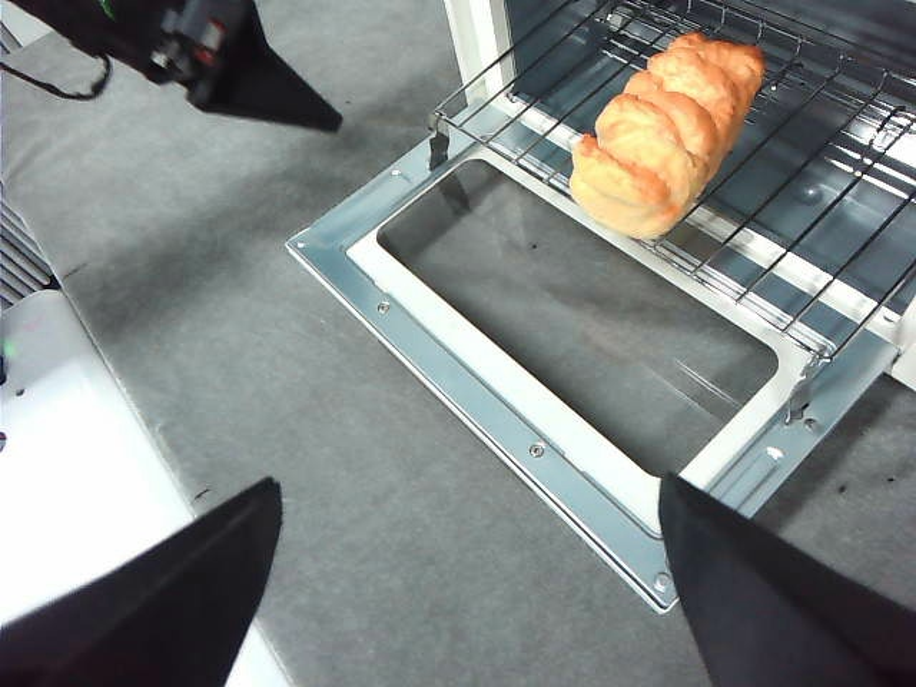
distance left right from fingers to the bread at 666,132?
Right: 8.4 cm.
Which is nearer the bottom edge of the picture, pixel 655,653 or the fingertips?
Pixel 655,653.
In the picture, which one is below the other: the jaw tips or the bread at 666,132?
The jaw tips.
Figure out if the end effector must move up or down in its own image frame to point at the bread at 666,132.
Up.
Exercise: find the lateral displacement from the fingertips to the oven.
Right: 7.9 cm.
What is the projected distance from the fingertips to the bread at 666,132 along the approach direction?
18.9 cm.
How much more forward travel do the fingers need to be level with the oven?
22.7 cm.
